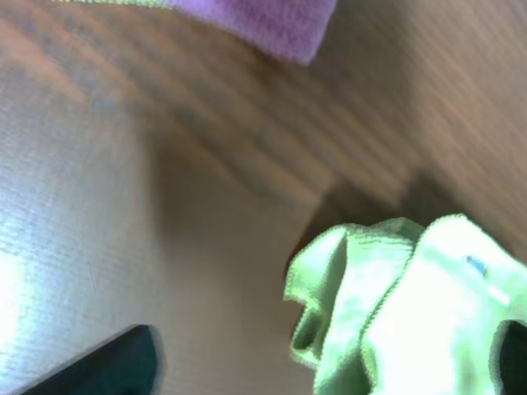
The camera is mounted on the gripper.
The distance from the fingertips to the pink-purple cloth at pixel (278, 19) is 123 millimetres.
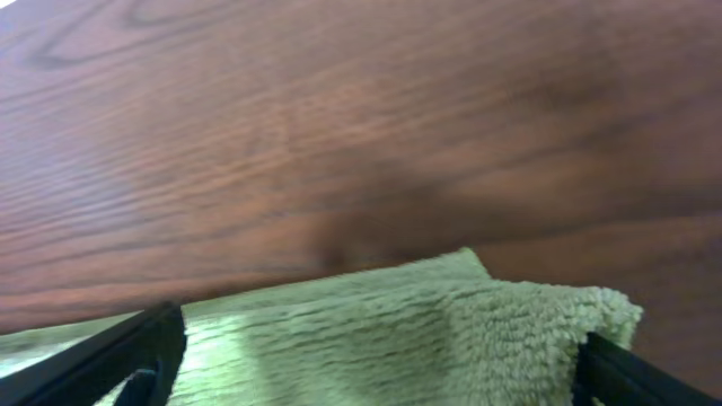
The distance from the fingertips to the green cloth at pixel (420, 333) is 36 millimetres.
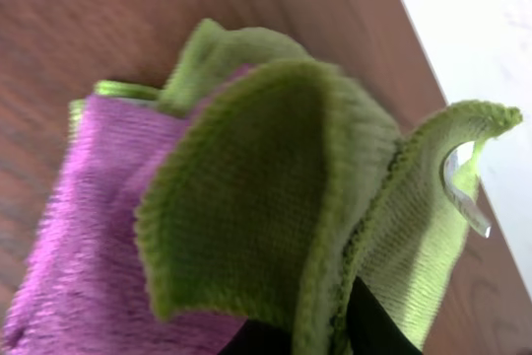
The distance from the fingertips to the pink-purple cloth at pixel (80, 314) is 98 millimetres.
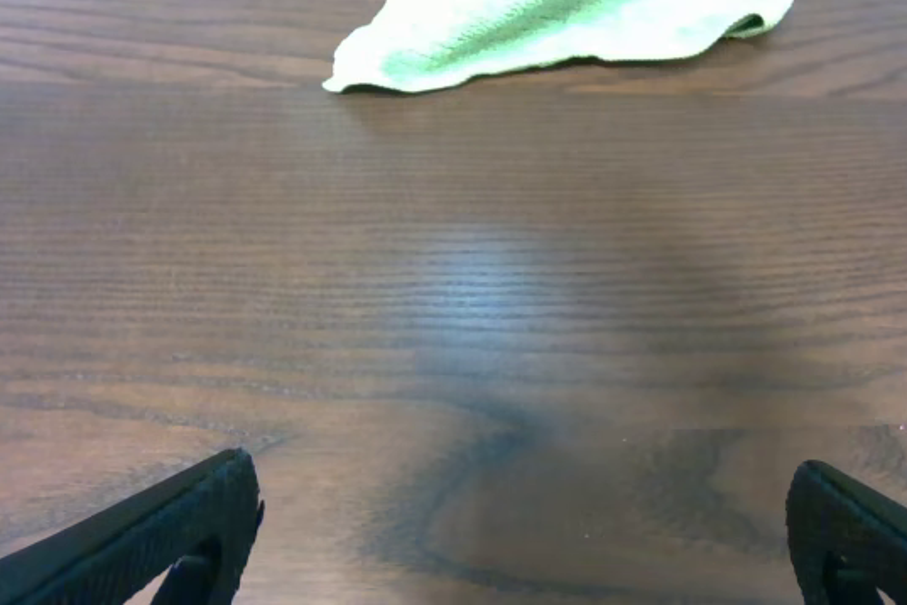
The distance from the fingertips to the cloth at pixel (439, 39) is 245 millimetres.
